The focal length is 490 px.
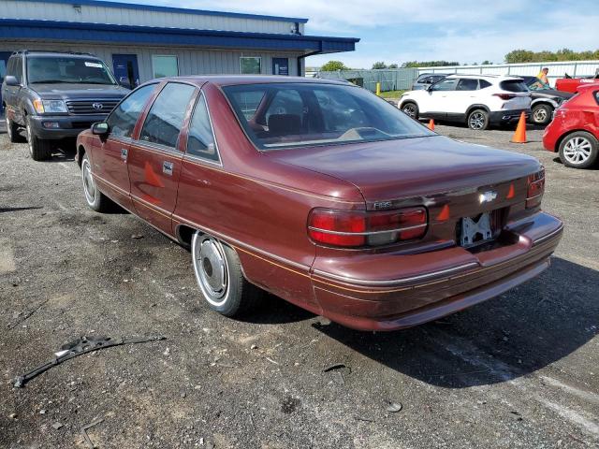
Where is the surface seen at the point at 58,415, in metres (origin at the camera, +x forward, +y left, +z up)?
(2.42, 1.19, -0.94)

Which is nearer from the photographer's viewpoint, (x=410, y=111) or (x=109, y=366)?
(x=109, y=366)

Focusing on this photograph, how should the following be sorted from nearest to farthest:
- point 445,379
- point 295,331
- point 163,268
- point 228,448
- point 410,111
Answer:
point 228,448 < point 445,379 < point 295,331 < point 163,268 < point 410,111

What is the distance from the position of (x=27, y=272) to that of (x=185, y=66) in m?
17.2

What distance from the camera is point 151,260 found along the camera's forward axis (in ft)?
14.4

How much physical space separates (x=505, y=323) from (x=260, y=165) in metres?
1.98

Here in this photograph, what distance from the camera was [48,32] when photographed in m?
15.9

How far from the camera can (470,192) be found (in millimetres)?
2605

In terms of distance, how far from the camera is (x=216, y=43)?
19.4 metres

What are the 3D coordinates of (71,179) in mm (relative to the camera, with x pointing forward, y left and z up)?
(7816, 3629, 723)

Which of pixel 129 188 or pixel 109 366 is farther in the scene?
pixel 129 188

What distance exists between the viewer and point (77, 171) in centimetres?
841

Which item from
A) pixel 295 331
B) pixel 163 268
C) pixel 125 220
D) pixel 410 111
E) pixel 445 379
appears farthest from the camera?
pixel 410 111

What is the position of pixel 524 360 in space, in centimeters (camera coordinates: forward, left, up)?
(290, -133, -80)

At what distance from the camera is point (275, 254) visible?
2654 mm

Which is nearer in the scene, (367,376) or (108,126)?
(367,376)

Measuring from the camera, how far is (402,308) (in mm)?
2371

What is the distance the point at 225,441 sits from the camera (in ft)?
7.42

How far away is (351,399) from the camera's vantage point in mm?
2555

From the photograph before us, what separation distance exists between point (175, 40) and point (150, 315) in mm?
17071

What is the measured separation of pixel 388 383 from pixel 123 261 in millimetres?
2724

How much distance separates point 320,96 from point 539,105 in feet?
47.1

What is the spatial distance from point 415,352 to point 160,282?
2.08 m
